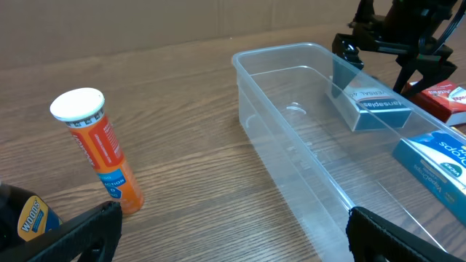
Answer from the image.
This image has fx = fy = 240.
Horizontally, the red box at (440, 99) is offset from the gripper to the right.
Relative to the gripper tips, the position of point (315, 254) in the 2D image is lower.
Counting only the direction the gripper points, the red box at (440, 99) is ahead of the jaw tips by 26.8 centimeters.
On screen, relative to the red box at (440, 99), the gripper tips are lower.
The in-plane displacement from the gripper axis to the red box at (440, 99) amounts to 31.2 centimeters to the right and 3.9 centimeters down.
